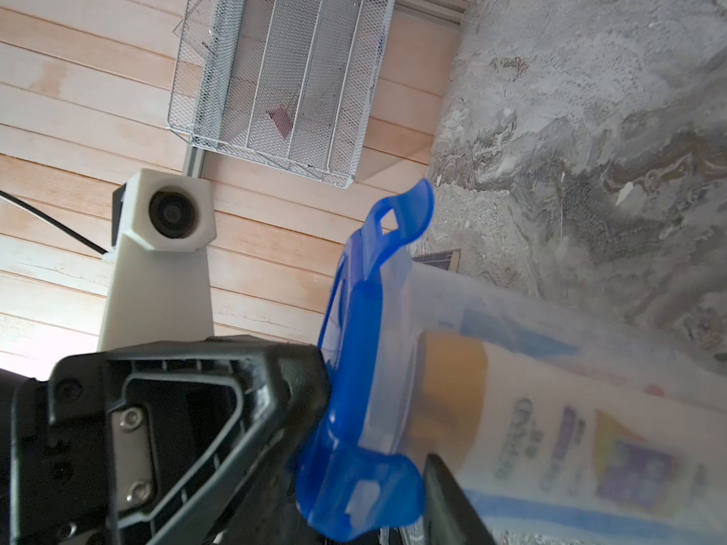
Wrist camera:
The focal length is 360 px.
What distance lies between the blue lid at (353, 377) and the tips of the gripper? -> 28 millimetres
